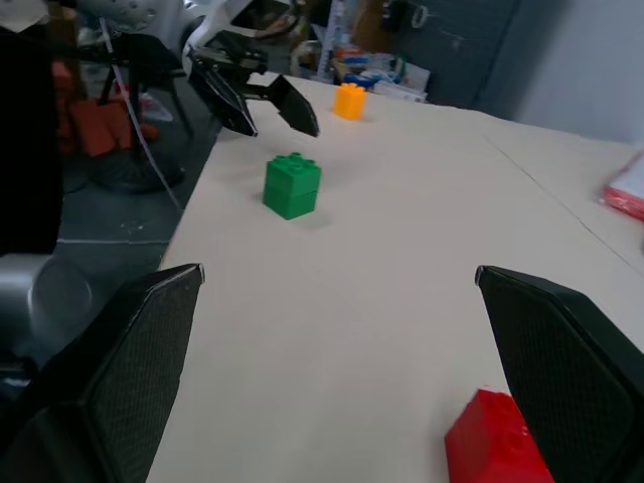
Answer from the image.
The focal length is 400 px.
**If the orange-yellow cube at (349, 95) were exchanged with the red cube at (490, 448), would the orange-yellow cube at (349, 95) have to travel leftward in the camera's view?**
no

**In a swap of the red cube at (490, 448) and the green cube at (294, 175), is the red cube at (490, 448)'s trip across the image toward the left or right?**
left

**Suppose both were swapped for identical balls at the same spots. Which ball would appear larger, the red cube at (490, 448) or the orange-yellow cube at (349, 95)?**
the red cube

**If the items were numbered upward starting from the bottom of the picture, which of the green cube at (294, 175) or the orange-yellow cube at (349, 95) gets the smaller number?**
the green cube

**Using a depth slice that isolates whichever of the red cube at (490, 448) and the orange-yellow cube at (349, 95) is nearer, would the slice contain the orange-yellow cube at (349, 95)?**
no

